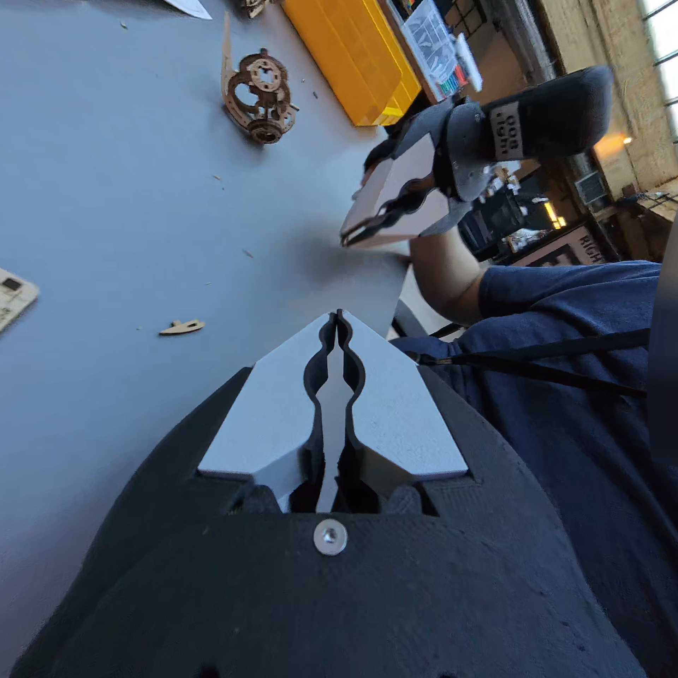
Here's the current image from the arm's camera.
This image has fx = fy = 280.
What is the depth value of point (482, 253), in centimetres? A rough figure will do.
366 cm.
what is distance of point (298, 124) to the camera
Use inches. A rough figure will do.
13 in.
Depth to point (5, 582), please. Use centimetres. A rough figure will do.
8 cm.
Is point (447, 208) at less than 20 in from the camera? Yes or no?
Yes.
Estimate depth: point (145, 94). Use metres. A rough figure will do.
0.19 m.
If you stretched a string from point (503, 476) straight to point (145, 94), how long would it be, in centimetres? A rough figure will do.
28 cm.
